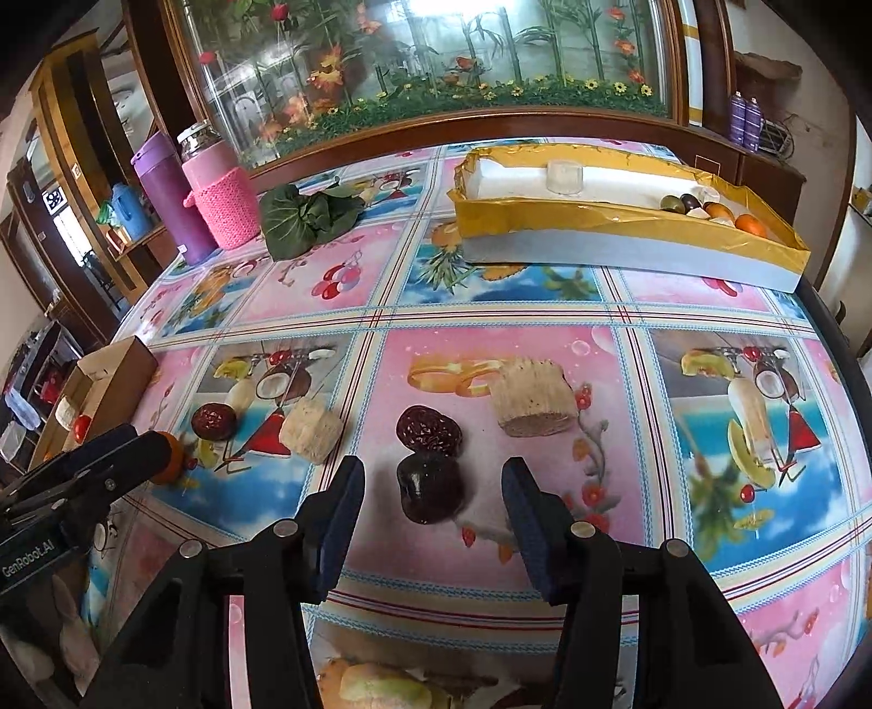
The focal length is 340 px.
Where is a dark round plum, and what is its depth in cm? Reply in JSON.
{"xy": [431, 483], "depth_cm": 11.2}
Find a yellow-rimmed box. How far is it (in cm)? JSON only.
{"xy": [510, 220], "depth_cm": 17.9}
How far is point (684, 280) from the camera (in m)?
0.175
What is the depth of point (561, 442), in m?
0.131
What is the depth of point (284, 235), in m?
0.289
